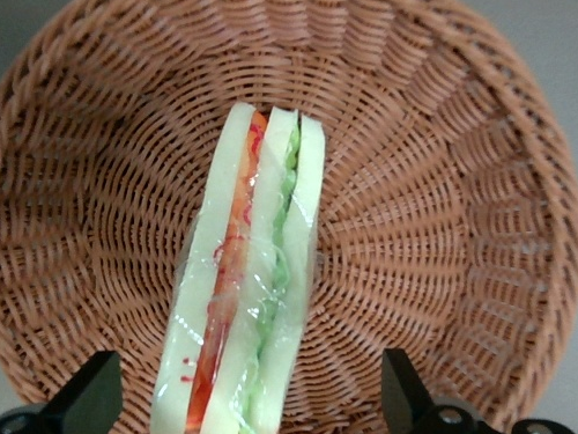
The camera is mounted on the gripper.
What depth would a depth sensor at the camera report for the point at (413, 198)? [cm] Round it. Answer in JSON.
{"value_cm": 24}
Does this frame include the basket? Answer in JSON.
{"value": true}
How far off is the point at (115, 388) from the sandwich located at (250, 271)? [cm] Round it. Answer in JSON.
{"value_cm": 6}
